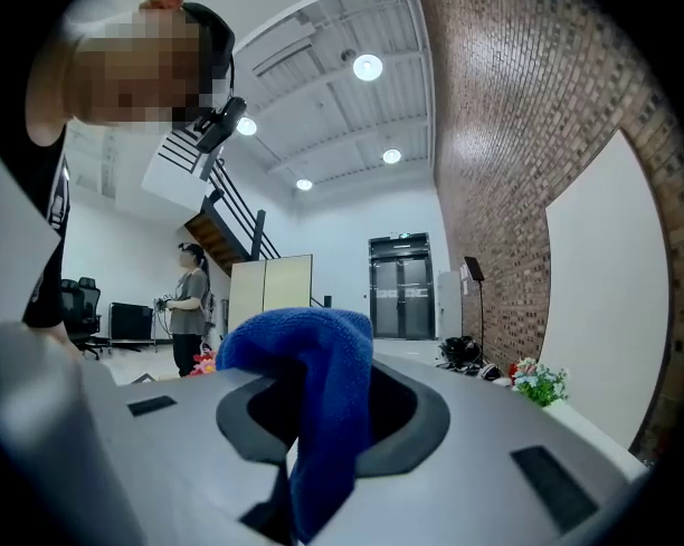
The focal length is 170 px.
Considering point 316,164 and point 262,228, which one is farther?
point 316,164

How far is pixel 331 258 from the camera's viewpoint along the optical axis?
5874 mm

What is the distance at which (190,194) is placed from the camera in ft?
6.889

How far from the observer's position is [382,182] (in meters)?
5.609

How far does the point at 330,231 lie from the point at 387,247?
2.133 m

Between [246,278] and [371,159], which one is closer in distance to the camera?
[246,278]

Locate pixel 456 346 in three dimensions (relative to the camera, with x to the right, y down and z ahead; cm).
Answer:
(212.2, 136.4, 266.4)

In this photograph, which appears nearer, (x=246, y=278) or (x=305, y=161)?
(x=246, y=278)

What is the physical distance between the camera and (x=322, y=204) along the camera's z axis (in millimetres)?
6380

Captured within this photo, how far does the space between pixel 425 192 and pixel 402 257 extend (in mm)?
2372

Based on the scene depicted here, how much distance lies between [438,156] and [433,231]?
2.216m

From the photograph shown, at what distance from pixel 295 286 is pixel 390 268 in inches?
142.95

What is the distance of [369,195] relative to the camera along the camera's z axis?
18.807 ft

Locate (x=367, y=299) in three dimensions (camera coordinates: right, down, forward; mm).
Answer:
(796, 848, 5274)

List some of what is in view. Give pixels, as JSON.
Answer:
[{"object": "blue cloth", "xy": [321, 369]}]

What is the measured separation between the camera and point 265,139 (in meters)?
4.175

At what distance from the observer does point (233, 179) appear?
13.274 feet

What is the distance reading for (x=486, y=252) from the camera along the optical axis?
216.1cm
